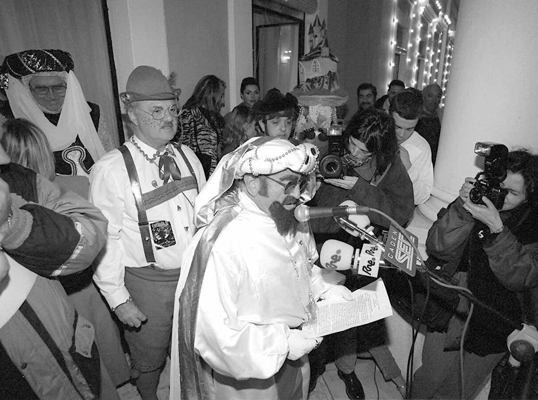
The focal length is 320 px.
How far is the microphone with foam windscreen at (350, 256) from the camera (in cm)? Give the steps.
Edge pixels: (319, 252), (393, 267)
Actual size ≈ 35.2 cm
Size in pixels = √((393 - 319)² + (267 - 252)²) = 76 px
Depth = focal length · actual size / size in pixels = 320 · 35.2 / 76 = 148.2 cm
